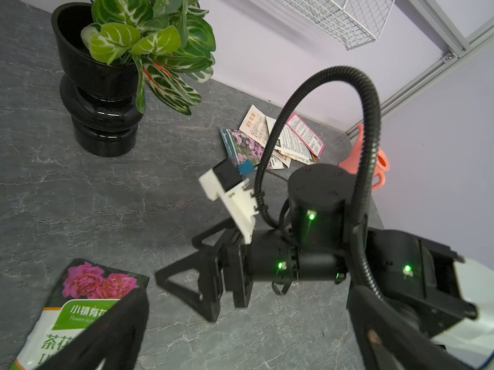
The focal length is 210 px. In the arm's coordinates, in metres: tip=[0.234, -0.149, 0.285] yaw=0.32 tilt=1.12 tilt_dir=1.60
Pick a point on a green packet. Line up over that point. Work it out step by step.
Green packet: pixel (74, 307)
Where the gripper would land: (145, 317)
Gap right in the image ≈ -0.085 m
Gap up in the image ≈ 0.009 m
Image right, in the arm's axes = (cos(yaw), sin(yaw)) = (cos(0.32), sin(0.32)) = (0.949, 0.315)
Image up, in the arm's axes = (-sin(yaw), cos(yaw)) = (-0.315, 0.949)
Move = gap right · image right + gap up · image up = -0.085 · (0.949, 0.315) + 0.009 · (-0.315, 0.949) = (-0.084, -0.018) m
Target = tip + move = (0.234, -0.149) + (-0.084, -0.018) = (0.150, -0.167) m
Distance to move = √((-0.084)² + (-0.018)²) = 0.086 m
Lined up already (within 0.02 m)? 0.086 ≥ 0.02, so no
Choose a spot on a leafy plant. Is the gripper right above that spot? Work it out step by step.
Leafy plant: pixel (158, 42)
Where the gripper would land: (145, 317)
Gap right in the image ≈ -0.070 m (measured in the arm's xy plane; from this camera angle, the point appears right of the landing spot)
Gap up in the image ≈ 0.155 m
Image right, in the arm's axes = (cos(yaw), sin(yaw)) = (cos(0.32), sin(0.32)) = (0.949, 0.315)
Image up, in the arm's axes = (-sin(yaw), cos(yaw)) = (-0.315, 0.949)
Move = gap right · image right + gap up · image up = -0.070 · (0.949, 0.315) + 0.155 · (-0.315, 0.949) = (-0.115, 0.125) m
Target = tip + move = (0.234, -0.149) + (-0.115, 0.125) = (0.119, -0.024) m
Distance to move = √((-0.115)² + 0.125²) = 0.170 m
Lined up (within 0.02 m)? 0.170 ≥ 0.02, so no
